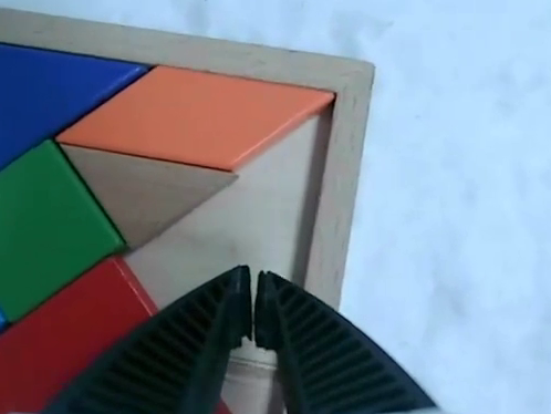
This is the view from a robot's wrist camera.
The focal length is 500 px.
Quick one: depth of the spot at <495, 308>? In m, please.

0.147 m or so.

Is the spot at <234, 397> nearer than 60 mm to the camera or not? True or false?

false

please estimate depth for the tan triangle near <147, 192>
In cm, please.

It's about 14.3 cm away.

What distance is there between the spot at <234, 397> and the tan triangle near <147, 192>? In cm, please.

I get 6.2 cm.

